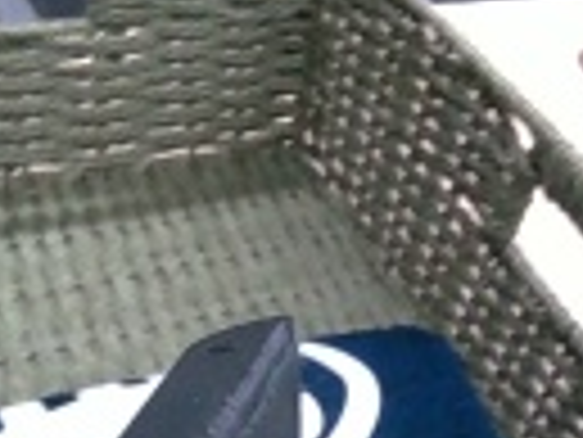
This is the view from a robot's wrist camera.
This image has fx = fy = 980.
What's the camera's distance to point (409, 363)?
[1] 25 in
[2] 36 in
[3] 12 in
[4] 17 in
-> [3] 12 in
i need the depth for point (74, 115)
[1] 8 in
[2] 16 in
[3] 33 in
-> [2] 16 in
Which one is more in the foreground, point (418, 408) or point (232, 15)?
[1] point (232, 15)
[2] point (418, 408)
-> [2] point (418, 408)
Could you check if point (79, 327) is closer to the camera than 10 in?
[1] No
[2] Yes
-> [1] No
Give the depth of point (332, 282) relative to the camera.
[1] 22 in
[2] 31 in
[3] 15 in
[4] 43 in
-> [3] 15 in
